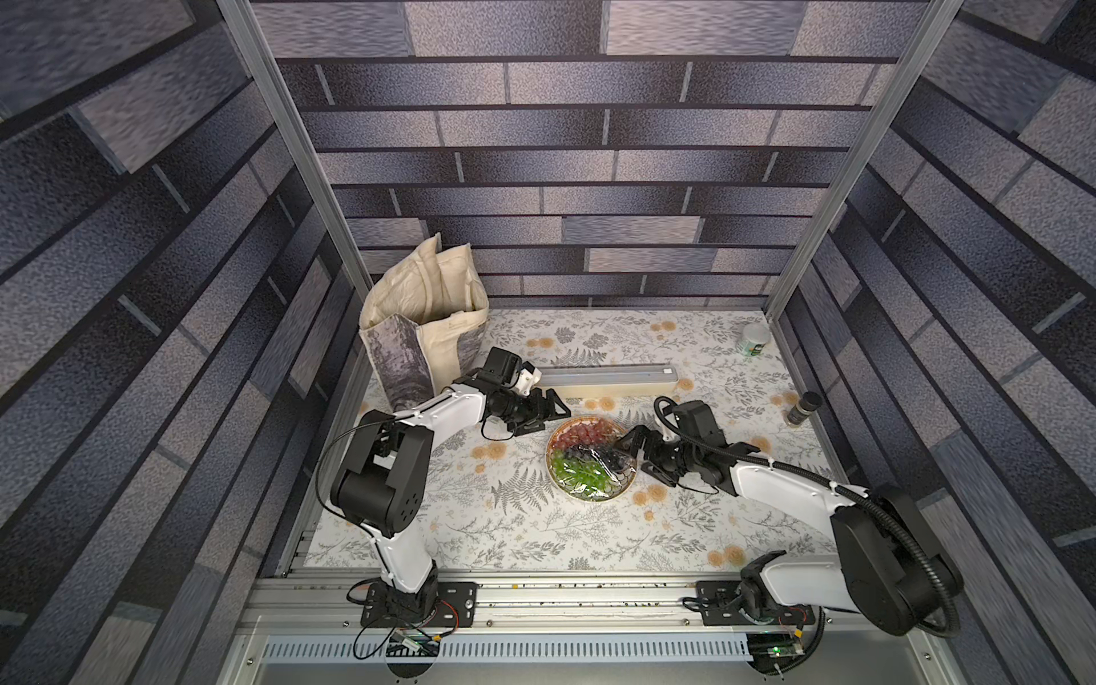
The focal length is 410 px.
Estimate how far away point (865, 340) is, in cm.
90.2
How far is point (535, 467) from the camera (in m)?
0.930
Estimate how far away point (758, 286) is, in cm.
122.2
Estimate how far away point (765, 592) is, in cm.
64.7
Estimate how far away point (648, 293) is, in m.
1.237
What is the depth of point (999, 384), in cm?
62.6
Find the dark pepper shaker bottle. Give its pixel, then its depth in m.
(812, 400), 0.918 m
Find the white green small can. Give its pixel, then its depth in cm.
(755, 336), 108.5 cm
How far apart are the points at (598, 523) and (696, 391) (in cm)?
42.5
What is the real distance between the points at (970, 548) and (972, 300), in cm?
40.4
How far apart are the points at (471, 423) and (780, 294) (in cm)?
98.9
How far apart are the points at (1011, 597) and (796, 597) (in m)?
0.336
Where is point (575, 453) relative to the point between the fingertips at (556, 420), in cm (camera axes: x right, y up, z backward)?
4.1, -6.8, 1.5
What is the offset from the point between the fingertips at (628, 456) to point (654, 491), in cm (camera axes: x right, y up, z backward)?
5.7, -7.7, -0.8
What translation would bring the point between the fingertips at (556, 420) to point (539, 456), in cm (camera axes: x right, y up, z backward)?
-3.9, -8.6, -3.0
